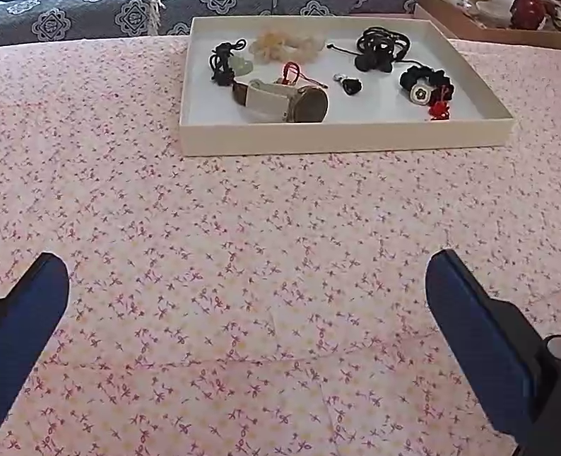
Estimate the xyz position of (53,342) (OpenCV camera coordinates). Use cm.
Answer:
(-14.3, 8.1, 25.1)

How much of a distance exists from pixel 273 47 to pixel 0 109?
33.2 cm

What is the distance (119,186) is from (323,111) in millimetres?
197

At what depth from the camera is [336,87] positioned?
462 mm

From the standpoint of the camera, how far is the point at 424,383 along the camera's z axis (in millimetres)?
252

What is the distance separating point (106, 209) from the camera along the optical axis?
0.33 metres

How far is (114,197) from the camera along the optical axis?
1.108 ft

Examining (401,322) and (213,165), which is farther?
(213,165)

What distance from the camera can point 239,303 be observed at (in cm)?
28.5

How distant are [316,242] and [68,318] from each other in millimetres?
183

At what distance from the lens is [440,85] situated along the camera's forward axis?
46.1cm

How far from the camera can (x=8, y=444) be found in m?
0.20

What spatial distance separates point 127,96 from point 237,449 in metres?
0.37

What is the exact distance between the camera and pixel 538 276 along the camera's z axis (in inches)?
12.06

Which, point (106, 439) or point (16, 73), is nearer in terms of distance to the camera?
point (106, 439)

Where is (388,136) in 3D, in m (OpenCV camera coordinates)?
(0.099, -0.080, 0.380)

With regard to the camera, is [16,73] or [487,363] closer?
[487,363]

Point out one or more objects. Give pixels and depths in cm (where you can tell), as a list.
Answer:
- pink flowered cloth [245, 285]: 29.5 cm
- shallow white tray [337, 137]: 37.5 cm
- red tassel [440, 112]
- cream bead string [287, 47]
